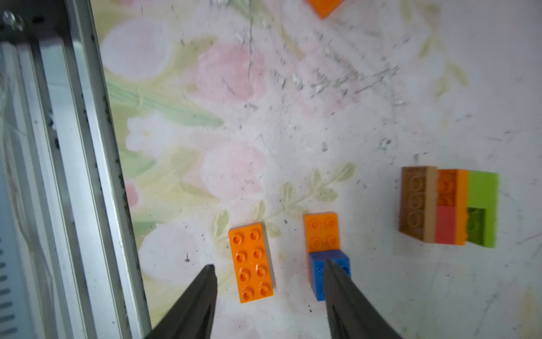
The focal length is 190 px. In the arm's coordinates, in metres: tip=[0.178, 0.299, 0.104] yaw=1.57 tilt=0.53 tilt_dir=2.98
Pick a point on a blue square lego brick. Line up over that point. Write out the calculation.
Blue square lego brick: pixel (317, 257)
Spot straight below the gripper: (260, 228)
Offset right in the picture ≈ 0.050 m
Offset up in the picture ≈ -0.021 m
Picture right, in the arm's axes = (cos(yaw), sin(yaw)) = (cos(1.57), sin(1.57)) = (0.001, 1.000)
Picture up, in the arm's axes = (-sin(yaw), cos(yaw)) = (-1.000, 0.001)
Move = offset right × picture right + offset up × picture up = 0.050 × (0.001, 1.000) + (-0.021) × (-1.000, 0.001) = (0.021, 0.050) m
New position = tip + move = (0.178, 0.299) + (0.021, 0.050) = (0.199, 0.349) m
Length of the move = √(0.021² + 0.050²) = 0.054 m
Lined up to begin with (within 0.02 m)? 0.054 ≥ 0.02, so no
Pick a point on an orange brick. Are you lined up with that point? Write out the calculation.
Orange brick: pixel (249, 253)
Spot straight below the gripper: (260, 228)
Offset right in the picture ≈ -0.011 m
Offset up in the picture ≈ -0.022 m
Picture right, in the arm's axes = (cos(yaw), sin(yaw)) = (cos(1.57), sin(1.57)) = (0.001, 1.000)
Picture up, in the arm's axes = (-sin(yaw), cos(yaw)) = (-1.000, 0.001)
Move = offset right × picture right + offset up × picture up = -0.011 × (0.001, 1.000) + (-0.022) × (-1.000, 0.001) = (0.022, -0.011) m
New position = tip + move = (0.178, 0.299) + (0.022, -0.011) = (0.200, 0.288) m
Length of the move = √(0.022² + (-0.011)²) = 0.025 m
Lined up (within 0.02 m)? 0.025 ≥ 0.02, so no
